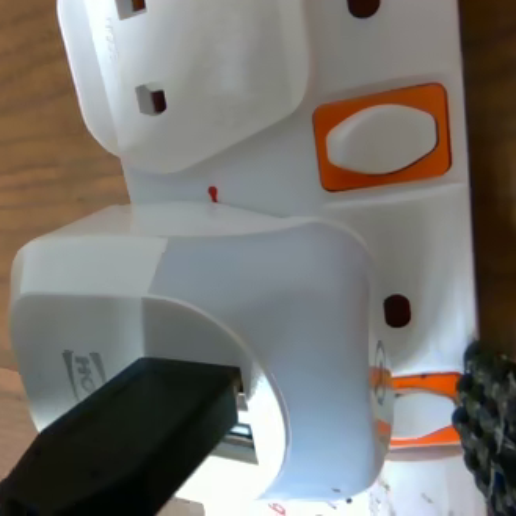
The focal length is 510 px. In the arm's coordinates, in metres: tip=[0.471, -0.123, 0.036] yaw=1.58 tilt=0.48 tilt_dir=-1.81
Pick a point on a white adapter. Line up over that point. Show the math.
White adapter: at (190, 342)
Going straight down, the gripper lands at: (266, 313)
Error right in the picture ≈ 0.008 m, after correcting for the viewing angle (in raw pixels, the point is left of the landing spot)
Error up in the picture ≈ 0.025 m, after correcting for the viewing angle (in raw pixels, the point is below the landing spot)
Picture right, in the arm's axes = (cos(yaw), sin(yaw)) = (cos(1.58), sin(1.58)) = (-0.009, 1.000)
Picture up, in the arm's axes = (-sin(yaw), cos(yaw)) = (-1.000, -0.009)
Move = error right · picture right + error up · picture up = 0.008 · (-0.009, 1.000) + 0.025 · (-1.000, -0.009) = (-0.025, 0.008) m
Target = tip + move = (0.471, -0.123) + (-0.025, 0.008) = (0.446, -0.115) m
Length of the move = √((-0.025)² + 0.008²) = 0.026 m
Lined up to begin with (within 0.02 m)? 0.026 ≥ 0.02, so no
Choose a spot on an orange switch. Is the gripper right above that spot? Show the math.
Orange switch: at (422, 406)
Going straight down, the gripper lands at: (266, 313)
Error right in the picture ≈ 0.040 m
Error up in the picture ≈ 0.000 m
Picture right, in the arm's axes = (cos(yaw), sin(yaw)) = (cos(1.58), sin(1.58)) = (-0.009, 1.000)
Picture up, in the arm's axes = (-sin(yaw), cos(yaw)) = (-1.000, -0.009)
Move = error right · picture right + error up · picture up = 0.040 · (-0.009, 1.000) + 0.000 · (-1.000, -0.009) = (0.000, 0.040) m
Target = tip + move = (0.471, -0.123) + (0.000, 0.040) = (0.471, -0.083) m
Length of the move = √(0.000² + 0.040²) = 0.040 m
Lined up (within 0.02 m)? 0.040 ≥ 0.02, so no
